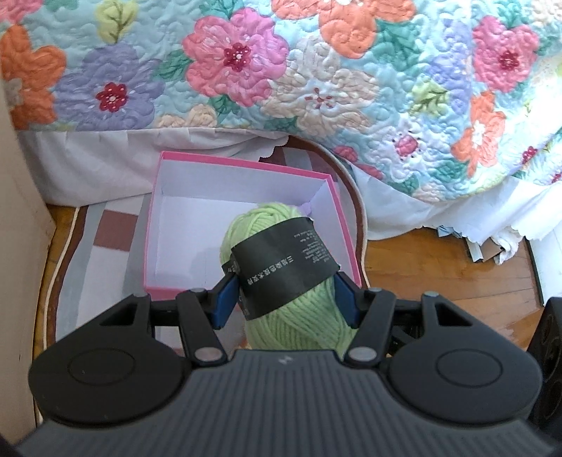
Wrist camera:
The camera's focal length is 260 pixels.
I'd like the distance from the camera to point (128,153). Measure in millimetres. Return JSON.
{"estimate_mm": 347}

What is the true 3D distance from point (484,188) to point (357,66) (millimetres)? Return JSON.
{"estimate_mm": 357}

I'm wondering how far point (239,143) is from point (447,269). Measure in millimetres. Return JSON.
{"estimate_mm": 648}

